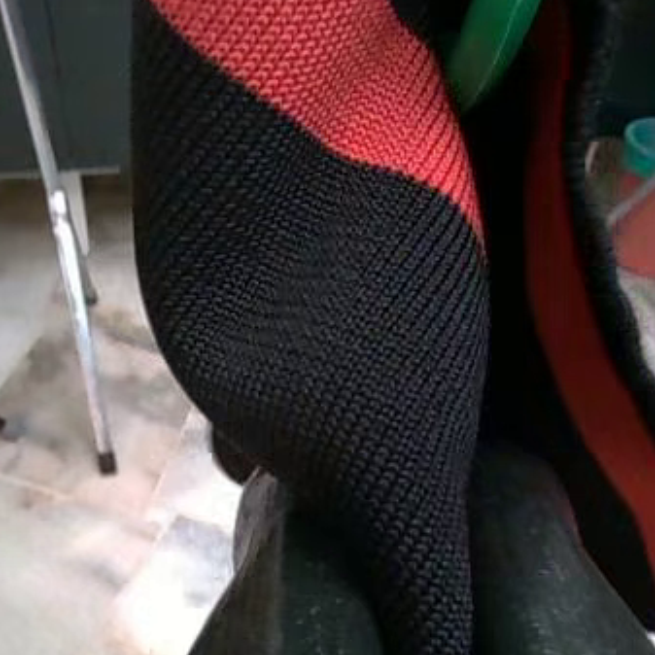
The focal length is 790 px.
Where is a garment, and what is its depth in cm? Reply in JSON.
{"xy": [378, 275], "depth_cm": 6.6}
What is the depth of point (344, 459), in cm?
6.2
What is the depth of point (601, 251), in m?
0.077
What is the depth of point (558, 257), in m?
0.079
